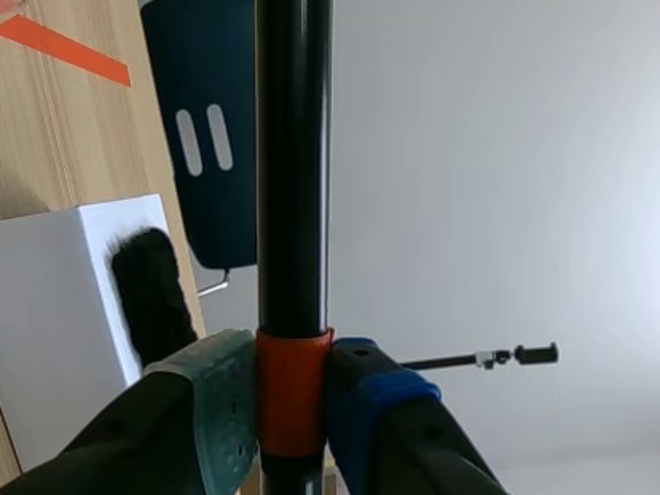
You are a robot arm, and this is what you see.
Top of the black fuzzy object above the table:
9.0 cm
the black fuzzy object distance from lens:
35.4 cm
